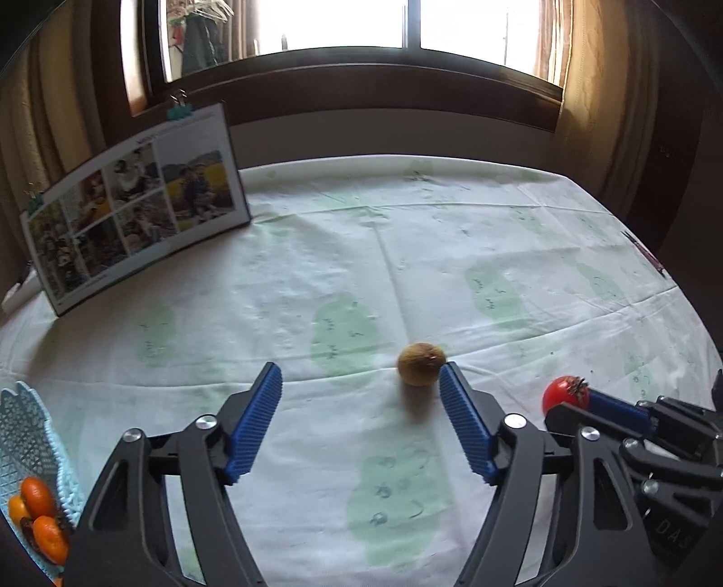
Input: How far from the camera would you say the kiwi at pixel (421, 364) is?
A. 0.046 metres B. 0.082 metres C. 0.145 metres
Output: C
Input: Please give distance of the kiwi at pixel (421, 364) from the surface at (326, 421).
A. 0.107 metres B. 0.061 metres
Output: B
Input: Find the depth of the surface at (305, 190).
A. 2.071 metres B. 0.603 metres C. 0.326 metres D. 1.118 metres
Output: C
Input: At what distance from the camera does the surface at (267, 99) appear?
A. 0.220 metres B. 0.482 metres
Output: B
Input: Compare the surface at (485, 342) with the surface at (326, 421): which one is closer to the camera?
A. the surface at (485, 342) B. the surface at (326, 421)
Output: B
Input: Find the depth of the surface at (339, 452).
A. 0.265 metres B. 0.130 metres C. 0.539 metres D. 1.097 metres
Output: B
